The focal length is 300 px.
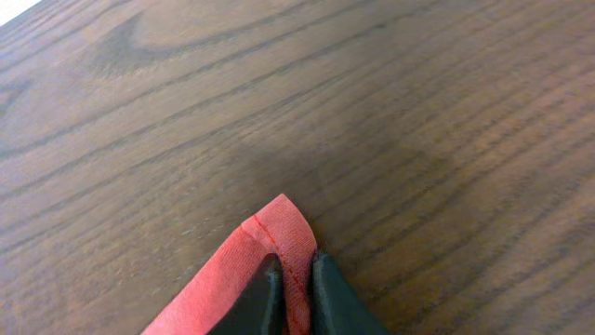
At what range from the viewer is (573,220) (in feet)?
0.278

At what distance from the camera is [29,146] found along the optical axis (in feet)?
0.508

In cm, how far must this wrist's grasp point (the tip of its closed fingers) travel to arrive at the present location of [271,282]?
2.3

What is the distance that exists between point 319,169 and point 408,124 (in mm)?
35

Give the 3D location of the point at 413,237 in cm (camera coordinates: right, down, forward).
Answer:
(3.7, 2.2, 9.4)

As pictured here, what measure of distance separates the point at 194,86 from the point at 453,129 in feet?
0.354

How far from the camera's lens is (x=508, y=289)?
0.276 feet

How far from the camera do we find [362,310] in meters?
0.060

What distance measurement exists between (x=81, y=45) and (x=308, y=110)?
0.143 m

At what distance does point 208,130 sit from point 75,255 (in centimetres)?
7.8

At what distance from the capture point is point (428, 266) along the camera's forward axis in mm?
91

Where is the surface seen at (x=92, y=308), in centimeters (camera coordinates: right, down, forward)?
(-8.0, 5.6, 11.7)

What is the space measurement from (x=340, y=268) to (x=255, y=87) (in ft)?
0.260

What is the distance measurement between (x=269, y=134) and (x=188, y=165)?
0.037 m

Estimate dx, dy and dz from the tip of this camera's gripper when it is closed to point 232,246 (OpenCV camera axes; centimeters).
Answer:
(-2.0, -0.8, 0.5)

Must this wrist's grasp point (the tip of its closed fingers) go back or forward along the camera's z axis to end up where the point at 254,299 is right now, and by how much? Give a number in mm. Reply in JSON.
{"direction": "back", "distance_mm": 30}

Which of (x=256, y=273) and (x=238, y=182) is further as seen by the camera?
(x=238, y=182)

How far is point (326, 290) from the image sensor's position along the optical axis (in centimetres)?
6.9

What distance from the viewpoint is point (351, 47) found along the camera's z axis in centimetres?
12.1

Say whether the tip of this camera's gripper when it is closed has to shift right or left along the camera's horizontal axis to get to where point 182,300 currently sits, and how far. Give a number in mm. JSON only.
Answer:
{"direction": "left", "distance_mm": 38}

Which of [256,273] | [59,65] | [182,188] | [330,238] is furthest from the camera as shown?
[59,65]

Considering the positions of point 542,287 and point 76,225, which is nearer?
point 542,287

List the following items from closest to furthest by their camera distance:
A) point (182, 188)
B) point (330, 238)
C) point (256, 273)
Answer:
point (256, 273), point (330, 238), point (182, 188)

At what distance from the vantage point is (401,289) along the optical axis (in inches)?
3.57

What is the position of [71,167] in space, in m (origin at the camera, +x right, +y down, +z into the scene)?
(-0.107, 0.000, 0.143)

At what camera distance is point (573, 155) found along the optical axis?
0.089 metres
